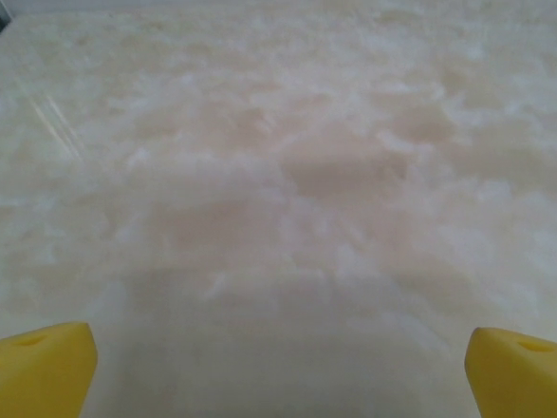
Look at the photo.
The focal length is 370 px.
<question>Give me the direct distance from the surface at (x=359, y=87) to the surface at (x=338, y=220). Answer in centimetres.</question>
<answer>11.7 cm</answer>
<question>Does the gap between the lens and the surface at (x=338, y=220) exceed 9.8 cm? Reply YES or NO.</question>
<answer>YES</answer>
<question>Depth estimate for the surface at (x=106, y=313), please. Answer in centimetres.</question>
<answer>16.8 cm</answer>
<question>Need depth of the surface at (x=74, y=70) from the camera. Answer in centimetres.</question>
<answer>30.0 cm</answer>
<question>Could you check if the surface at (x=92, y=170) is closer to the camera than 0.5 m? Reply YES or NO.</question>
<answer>YES</answer>
